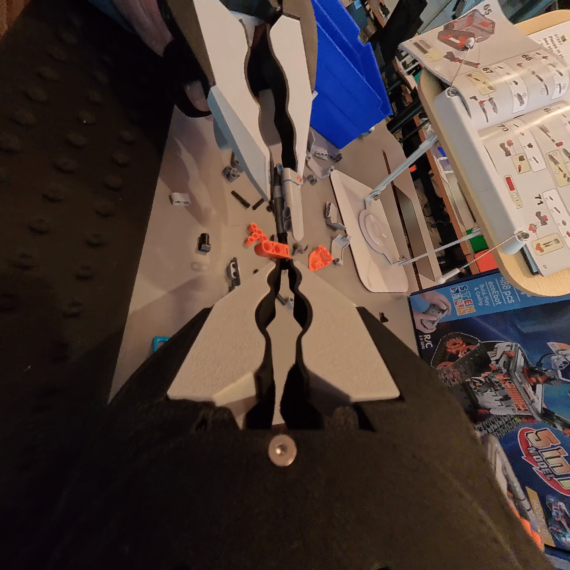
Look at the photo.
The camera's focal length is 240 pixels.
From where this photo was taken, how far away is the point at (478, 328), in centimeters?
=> The camera is 35.2 cm from the point at (478, 328).
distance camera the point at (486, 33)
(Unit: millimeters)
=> It's 313 mm away.
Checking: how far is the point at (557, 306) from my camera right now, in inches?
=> Close to 11.8 in.
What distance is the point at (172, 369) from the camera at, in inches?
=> 2.7 in from the camera.
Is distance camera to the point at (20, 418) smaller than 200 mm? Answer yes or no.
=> yes
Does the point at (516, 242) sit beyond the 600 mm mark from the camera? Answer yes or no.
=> no
